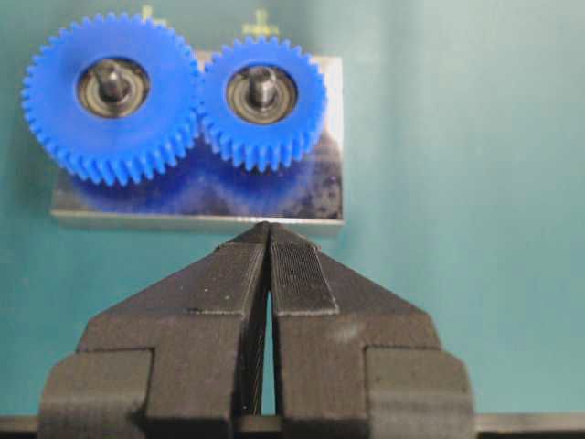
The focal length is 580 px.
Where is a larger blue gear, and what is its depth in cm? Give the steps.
Pixel: (98, 148)
Edges: (23, 99), (196, 99)
Size in pixels = 196 - 23 = 173 px
True size ≈ 7.4 cm
Distance = focal length · true size / size in pixels = 580 · 7.4 / 173 = 24.8 cm
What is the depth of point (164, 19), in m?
0.327
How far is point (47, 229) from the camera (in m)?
0.280
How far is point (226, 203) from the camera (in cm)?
27.3
